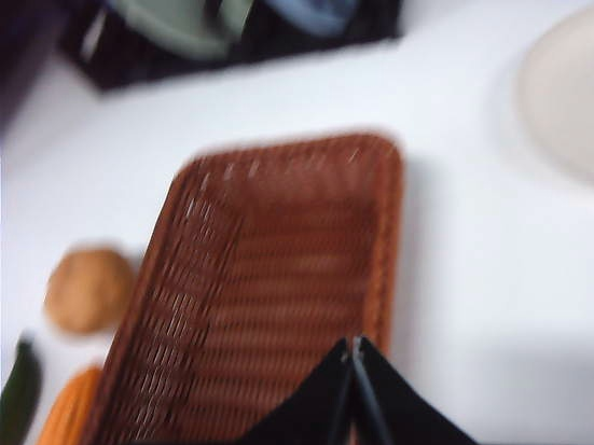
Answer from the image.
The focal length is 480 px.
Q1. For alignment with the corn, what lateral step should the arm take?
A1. Left 19.4 cm.

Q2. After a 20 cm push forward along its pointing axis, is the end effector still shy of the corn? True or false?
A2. False.

